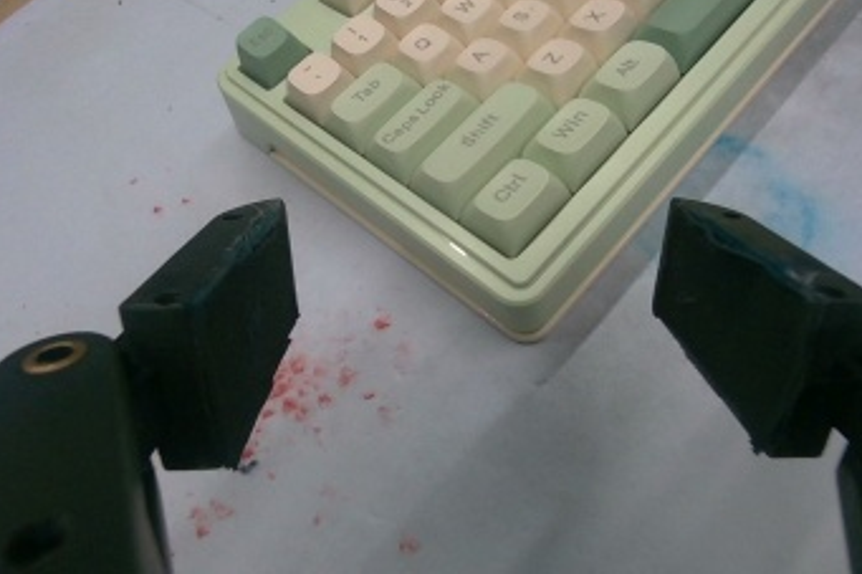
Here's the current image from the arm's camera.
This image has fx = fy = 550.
**Question:** Seen in the photo, is the green key at pixel 271,49 positioned left or right of the keyboard at pixel 496,102?
**Answer:** left

**Question:** Horizontally in the photo, is the path from the Ctrl key at pixel 524,195 to the green key at pixel 271,49 to the right or to the left?
**Answer:** left

**Question:** Regarding the picture, is the keyboard at pixel 496,102 down or up from the Ctrl key at pixel 524,195?
**Answer:** up

**Question:** Using the Ctrl key at pixel 524,195 as the origin, is the green key at pixel 271,49 up or down along the image's vertical axis?
**Answer:** up

**Question:** Is the Ctrl key at pixel 524,195 broader than 4.2 cm? Reply YES or NO.
**Answer:** NO

